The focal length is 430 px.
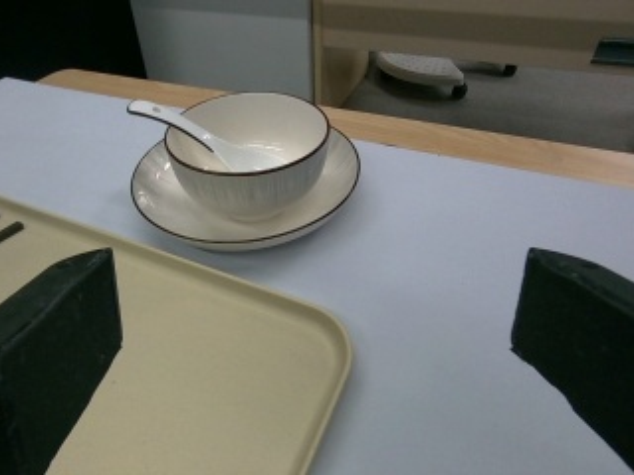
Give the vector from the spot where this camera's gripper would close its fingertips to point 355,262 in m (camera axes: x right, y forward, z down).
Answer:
(0.028, 0.192, 0.011)

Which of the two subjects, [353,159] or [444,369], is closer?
[444,369]

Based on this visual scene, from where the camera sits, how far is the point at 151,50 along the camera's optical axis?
158.7cm

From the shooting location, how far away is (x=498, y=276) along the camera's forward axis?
294 mm

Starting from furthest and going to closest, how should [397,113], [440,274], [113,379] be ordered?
[397,113], [440,274], [113,379]

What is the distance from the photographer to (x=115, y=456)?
0.668 ft

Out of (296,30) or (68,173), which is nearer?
(68,173)

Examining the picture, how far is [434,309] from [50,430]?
0.786 ft

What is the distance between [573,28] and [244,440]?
1356 millimetres

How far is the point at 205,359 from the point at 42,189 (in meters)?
0.254

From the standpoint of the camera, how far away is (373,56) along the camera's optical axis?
2.010 meters

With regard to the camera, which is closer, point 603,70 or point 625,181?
point 625,181

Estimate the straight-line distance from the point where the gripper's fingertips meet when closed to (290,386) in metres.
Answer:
0.141

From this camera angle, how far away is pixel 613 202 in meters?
0.350

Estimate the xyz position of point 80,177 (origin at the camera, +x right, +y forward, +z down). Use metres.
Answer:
(-0.223, 0.385, -0.057)

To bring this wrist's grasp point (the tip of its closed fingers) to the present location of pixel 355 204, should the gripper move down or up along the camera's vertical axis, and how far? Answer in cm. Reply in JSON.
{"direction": "up", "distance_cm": 3.3}

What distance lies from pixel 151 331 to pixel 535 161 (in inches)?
14.95

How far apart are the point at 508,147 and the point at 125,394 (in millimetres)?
412

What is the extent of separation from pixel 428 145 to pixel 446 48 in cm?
101.5

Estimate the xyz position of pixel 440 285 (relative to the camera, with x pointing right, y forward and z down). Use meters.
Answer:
(0.080, 0.288, 0.032)

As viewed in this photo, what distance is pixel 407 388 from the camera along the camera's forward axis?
0.235m

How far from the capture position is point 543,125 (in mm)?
1648

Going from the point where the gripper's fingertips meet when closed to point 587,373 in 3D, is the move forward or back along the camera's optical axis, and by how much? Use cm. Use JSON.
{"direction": "back", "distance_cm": 3.1}

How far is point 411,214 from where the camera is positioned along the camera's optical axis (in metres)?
0.341

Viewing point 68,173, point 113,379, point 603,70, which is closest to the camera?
point 113,379

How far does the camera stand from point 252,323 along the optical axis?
0.261 meters

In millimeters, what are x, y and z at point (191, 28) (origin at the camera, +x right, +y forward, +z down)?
(-448, 1492, -746)
